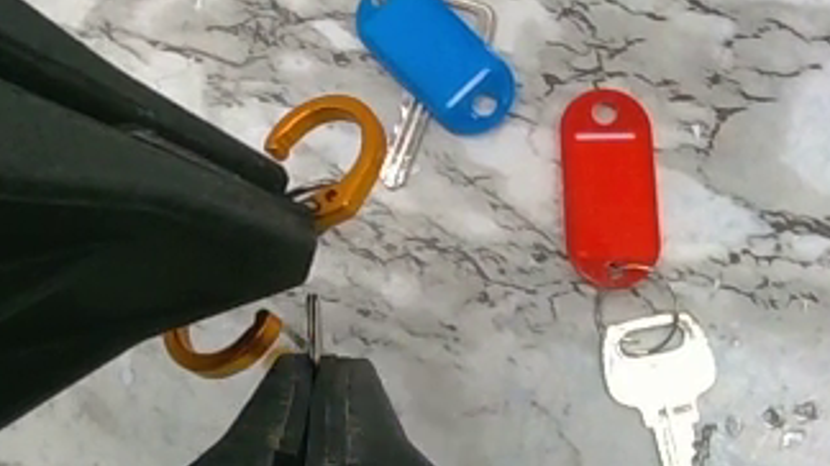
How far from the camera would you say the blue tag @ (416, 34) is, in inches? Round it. 10in
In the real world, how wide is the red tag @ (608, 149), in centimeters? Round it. 2cm
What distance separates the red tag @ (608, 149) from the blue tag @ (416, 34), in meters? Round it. 0.06m
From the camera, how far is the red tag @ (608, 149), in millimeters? 240mm
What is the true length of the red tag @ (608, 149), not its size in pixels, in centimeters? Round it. 5cm
